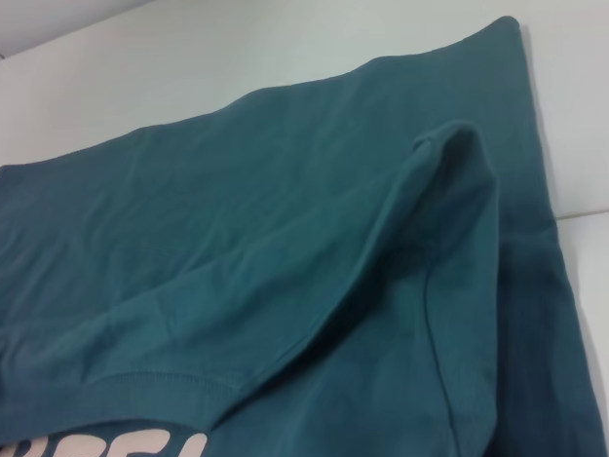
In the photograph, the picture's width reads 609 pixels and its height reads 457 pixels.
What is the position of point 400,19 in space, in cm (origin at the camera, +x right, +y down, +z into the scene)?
(8.9, -19.4, 54.9)

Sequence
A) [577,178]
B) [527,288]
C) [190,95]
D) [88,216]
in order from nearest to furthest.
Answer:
[527,288] → [577,178] → [88,216] → [190,95]

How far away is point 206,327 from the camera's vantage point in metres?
0.350

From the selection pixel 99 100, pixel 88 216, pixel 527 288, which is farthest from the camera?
pixel 99 100

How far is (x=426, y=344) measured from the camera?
28.1 cm

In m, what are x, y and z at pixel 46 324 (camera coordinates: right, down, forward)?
(-0.179, 0.067, 0.416)

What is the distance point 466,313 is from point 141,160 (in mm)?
363

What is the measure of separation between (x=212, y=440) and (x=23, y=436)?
0.129 metres

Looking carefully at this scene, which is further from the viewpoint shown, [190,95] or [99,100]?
[99,100]

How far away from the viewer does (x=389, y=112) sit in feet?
1.443

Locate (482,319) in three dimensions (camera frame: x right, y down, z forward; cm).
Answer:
(8.3, 4.2, 27.6)

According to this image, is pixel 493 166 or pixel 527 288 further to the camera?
pixel 493 166

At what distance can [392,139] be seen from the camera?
415 millimetres

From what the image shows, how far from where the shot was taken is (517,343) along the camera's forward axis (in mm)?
262

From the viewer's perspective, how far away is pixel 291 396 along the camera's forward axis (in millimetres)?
290

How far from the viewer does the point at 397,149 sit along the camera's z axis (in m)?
0.405

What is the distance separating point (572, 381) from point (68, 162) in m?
0.523

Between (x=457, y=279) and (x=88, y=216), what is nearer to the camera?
(x=457, y=279)

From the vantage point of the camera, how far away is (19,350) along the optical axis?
407 millimetres

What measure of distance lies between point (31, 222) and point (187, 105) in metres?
0.184

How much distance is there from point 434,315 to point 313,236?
100 millimetres

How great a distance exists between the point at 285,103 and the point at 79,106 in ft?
1.083

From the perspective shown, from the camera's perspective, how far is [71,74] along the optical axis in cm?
82.7
